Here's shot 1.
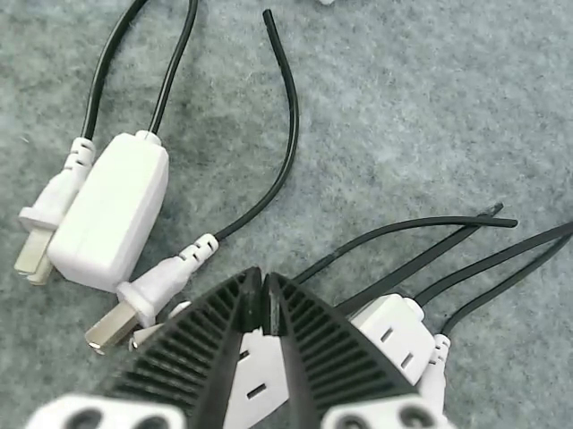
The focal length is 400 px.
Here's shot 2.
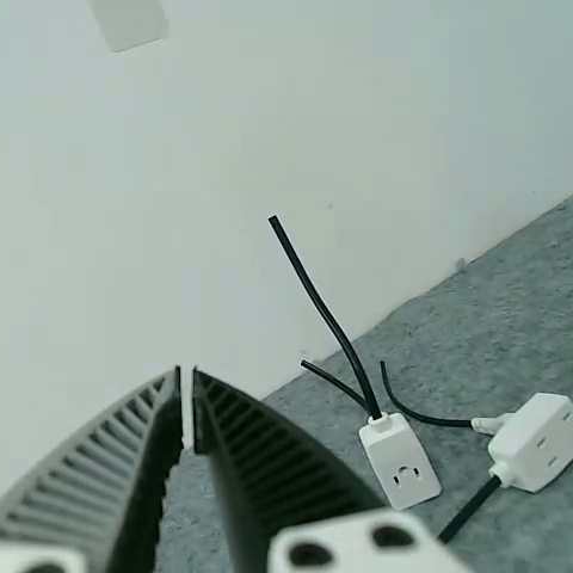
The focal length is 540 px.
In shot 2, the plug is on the right.
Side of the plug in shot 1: left.
